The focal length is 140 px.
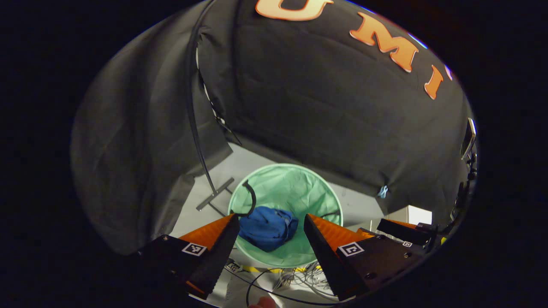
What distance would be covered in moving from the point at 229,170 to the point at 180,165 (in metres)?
0.205

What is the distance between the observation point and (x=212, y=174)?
50.0 cm

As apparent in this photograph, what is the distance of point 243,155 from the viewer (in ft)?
1.902

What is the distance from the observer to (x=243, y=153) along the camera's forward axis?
585 millimetres

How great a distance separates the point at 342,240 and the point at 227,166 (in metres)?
0.517

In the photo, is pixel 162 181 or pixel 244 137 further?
pixel 244 137

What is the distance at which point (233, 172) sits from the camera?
51.8 cm

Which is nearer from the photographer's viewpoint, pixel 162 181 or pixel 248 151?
pixel 162 181

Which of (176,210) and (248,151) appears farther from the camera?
(248,151)

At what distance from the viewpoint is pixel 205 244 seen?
2.99 inches

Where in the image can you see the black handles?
(253, 199)

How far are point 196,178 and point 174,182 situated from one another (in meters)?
0.099

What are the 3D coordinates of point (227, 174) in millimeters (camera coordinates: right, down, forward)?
(-177, 81, 509)

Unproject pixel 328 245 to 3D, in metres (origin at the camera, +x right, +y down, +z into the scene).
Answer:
(0.042, 0.077, 0.078)

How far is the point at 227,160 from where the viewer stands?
0.552 meters

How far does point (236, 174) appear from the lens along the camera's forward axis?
51.4 centimetres

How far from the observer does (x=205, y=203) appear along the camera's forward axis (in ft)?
1.391

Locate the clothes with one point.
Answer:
(268, 228)

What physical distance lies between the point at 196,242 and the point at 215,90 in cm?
56.2

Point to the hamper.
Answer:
(322, 197)
